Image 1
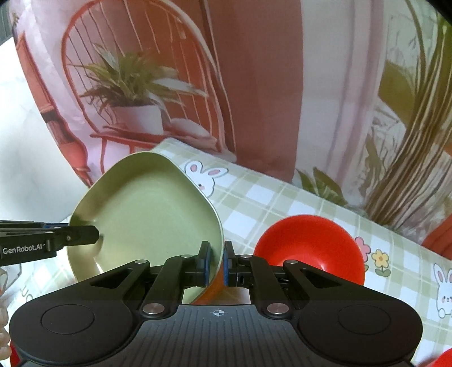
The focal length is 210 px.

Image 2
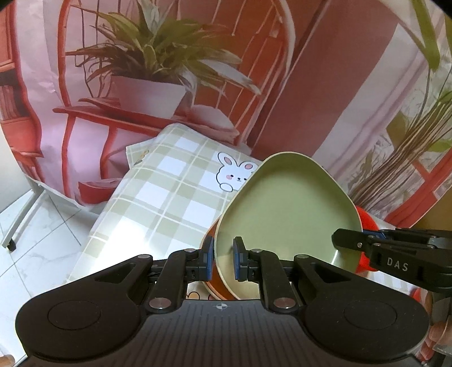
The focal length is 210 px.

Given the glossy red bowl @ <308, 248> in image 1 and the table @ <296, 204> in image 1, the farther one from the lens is the table.
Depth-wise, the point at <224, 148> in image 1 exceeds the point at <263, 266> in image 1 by 31 cm.
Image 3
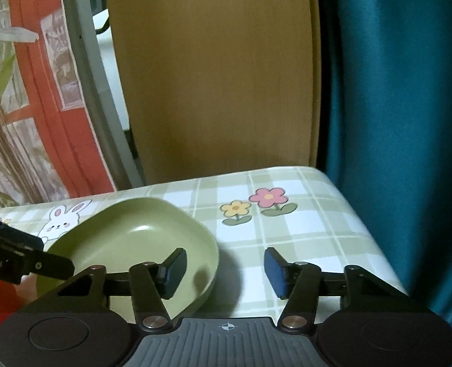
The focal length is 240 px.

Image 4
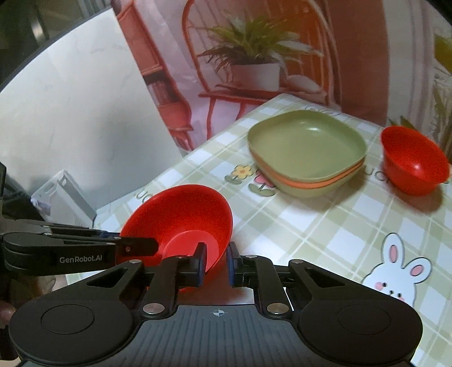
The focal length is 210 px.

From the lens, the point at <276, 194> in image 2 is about 20 cm away.
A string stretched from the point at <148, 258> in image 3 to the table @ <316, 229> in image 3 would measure 15 cm.
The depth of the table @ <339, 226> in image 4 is 21 cm.
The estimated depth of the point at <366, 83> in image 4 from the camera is 30 cm.
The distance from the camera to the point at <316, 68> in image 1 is 19 cm.
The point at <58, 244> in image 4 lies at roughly 11 cm from the camera.
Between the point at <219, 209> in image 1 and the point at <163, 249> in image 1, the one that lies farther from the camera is the point at <219, 209> in image 1.
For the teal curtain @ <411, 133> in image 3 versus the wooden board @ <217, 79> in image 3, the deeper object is the wooden board.
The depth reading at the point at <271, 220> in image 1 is 28 cm.
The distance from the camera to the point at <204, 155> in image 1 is 40 cm.
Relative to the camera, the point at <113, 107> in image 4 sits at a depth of 89 cm.
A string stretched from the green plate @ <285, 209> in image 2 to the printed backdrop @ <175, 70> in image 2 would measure 27 cm.
